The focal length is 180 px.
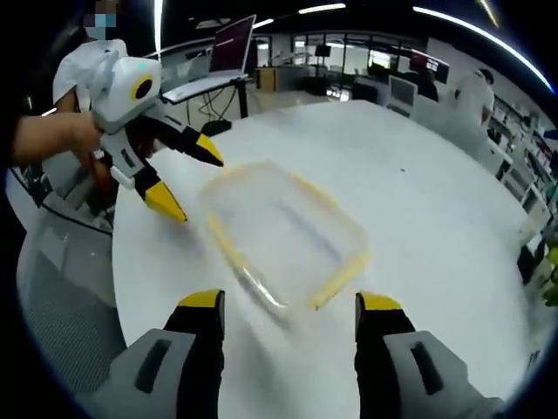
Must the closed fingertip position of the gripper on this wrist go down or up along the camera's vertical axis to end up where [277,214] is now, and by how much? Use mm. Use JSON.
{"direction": "up", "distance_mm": 52}

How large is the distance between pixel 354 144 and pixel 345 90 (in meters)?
4.790

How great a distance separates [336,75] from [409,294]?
5.257m

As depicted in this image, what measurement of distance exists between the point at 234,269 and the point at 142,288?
139mm

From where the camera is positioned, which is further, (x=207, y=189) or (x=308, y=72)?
(x=308, y=72)

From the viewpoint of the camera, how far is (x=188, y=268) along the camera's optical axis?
20.4cm

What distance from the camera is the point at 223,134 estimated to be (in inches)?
18.77

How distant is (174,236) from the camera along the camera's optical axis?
0.237 meters

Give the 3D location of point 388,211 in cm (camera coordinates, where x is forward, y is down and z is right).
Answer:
(26.8, -0.1, 16.6)

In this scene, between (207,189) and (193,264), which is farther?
(207,189)

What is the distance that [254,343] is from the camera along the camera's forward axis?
14.9 cm

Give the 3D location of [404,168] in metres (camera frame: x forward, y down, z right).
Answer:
(0.363, -0.104, 0.280)

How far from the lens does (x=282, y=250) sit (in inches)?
8.89

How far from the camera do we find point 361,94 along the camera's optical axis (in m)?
3.339

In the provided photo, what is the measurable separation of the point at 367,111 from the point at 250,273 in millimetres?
826

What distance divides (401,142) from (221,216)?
1.782 ft

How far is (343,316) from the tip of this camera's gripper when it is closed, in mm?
84

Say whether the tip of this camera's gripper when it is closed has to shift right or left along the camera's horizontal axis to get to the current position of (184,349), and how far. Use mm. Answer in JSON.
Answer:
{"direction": "left", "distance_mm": 46}

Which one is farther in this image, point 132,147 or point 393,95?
point 393,95

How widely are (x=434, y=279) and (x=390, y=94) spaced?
2.561 meters

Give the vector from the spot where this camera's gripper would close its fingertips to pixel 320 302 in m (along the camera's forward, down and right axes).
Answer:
(0.049, 0.040, 0.025)

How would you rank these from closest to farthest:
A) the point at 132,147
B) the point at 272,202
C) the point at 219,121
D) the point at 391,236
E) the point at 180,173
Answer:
the point at 132,147 → the point at 391,236 → the point at 272,202 → the point at 180,173 → the point at 219,121

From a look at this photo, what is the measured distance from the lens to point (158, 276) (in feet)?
0.631

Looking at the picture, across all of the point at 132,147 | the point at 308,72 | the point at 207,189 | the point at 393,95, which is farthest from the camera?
the point at 308,72

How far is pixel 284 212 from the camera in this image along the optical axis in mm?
268

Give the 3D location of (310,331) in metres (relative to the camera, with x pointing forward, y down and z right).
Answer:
(0.158, 0.120, 0.025)

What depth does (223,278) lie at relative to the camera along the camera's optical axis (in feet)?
0.650
